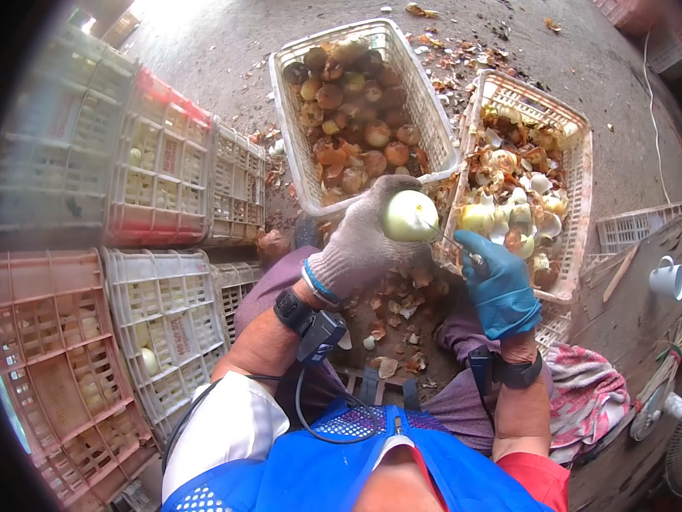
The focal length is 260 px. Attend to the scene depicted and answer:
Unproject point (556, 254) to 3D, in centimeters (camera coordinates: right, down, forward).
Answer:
(55.4, -1.0, 51.1)

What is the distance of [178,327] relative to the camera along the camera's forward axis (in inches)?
16.73

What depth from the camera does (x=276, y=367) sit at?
0.303 meters

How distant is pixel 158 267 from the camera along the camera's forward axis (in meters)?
0.395

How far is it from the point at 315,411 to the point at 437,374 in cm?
50.3

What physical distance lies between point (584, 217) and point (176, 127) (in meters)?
0.945

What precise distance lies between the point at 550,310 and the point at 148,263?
87.3cm

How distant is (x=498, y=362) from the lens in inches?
10.41

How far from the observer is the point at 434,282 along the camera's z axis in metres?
0.723

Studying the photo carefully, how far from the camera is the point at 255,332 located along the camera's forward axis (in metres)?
0.303

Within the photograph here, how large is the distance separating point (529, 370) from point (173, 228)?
0.629 meters

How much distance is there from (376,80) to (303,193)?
44.3 centimetres

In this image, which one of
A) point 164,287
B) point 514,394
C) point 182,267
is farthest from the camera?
point 182,267

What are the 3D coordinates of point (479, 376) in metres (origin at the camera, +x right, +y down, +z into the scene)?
(0.177, 0.158, 0.282)

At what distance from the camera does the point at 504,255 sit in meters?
0.251

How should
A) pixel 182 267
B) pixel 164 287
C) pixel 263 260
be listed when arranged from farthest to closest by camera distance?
pixel 263 260 → pixel 182 267 → pixel 164 287

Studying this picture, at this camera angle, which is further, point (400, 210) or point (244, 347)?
point (244, 347)

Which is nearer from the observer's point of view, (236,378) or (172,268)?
(236,378)

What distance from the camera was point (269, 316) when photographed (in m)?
0.307

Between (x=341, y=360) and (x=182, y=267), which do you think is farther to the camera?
(x=341, y=360)

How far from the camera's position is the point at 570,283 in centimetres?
43.2

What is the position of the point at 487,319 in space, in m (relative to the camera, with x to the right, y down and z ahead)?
(0.166, 0.073, 0.260)

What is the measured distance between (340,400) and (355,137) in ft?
2.183
